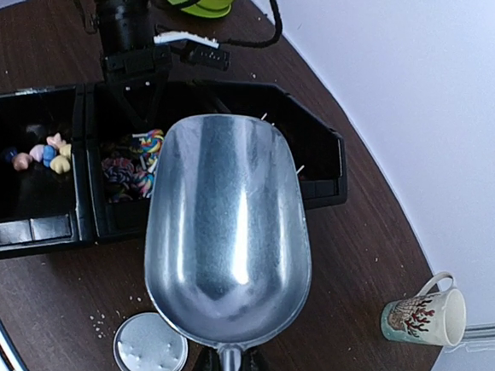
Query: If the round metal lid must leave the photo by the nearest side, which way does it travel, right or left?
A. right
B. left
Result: B
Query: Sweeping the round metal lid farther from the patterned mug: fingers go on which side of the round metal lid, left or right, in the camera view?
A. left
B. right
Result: B
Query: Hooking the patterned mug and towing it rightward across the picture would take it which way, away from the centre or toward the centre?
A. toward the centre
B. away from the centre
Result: B
